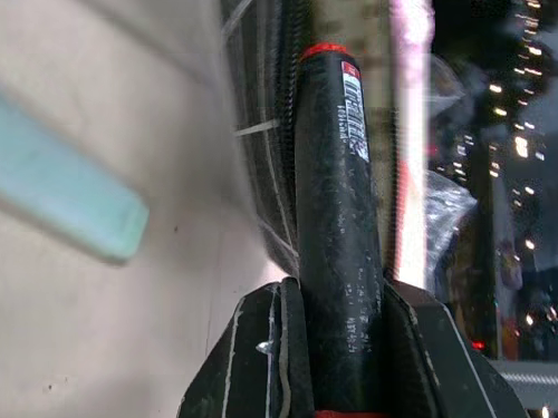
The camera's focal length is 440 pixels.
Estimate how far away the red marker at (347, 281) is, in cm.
8.6
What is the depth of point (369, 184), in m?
0.097
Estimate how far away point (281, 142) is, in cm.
11.9
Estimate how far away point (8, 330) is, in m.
0.123
